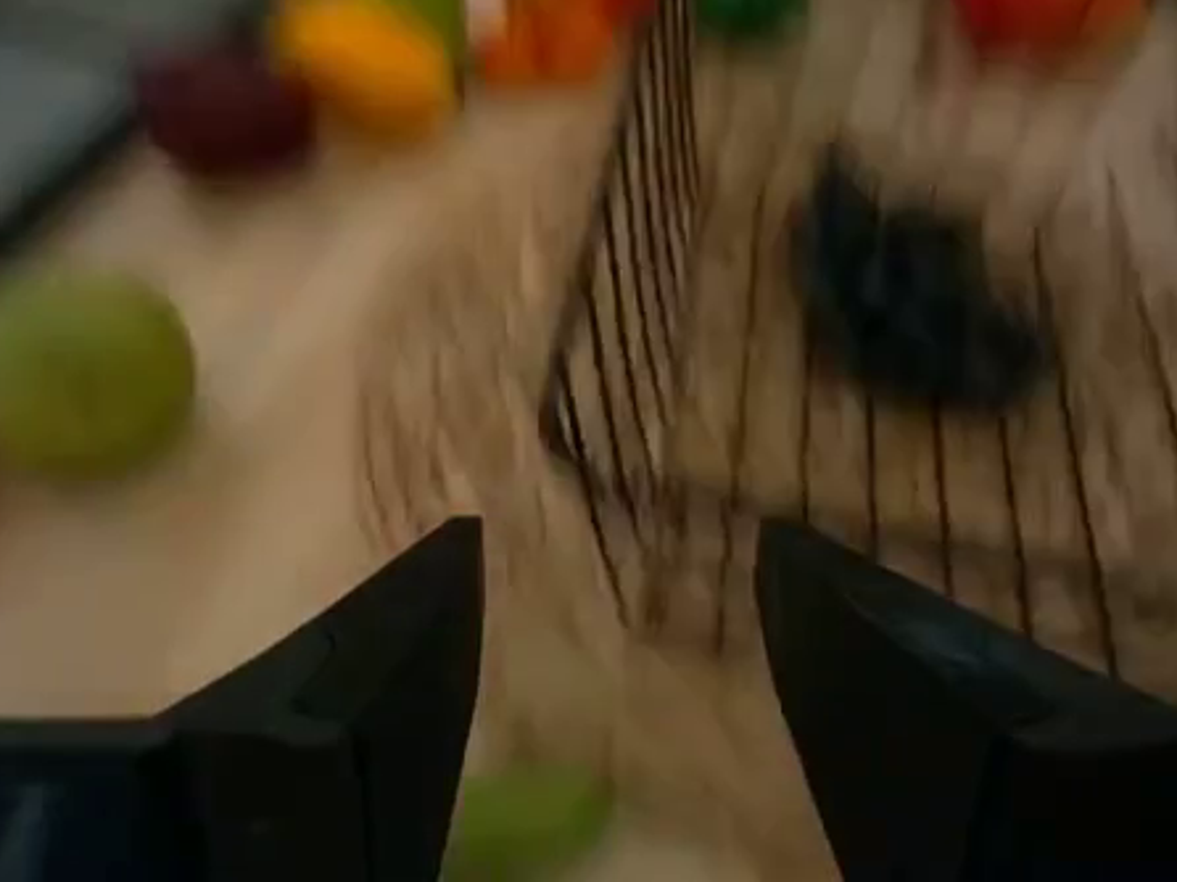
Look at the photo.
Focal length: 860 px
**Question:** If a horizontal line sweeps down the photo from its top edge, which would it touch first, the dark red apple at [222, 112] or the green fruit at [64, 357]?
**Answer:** the dark red apple

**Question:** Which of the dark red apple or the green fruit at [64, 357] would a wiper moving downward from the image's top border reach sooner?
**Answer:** the dark red apple

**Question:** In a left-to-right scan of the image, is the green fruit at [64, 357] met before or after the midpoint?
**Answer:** before

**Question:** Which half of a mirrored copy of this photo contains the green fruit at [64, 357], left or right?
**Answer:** right

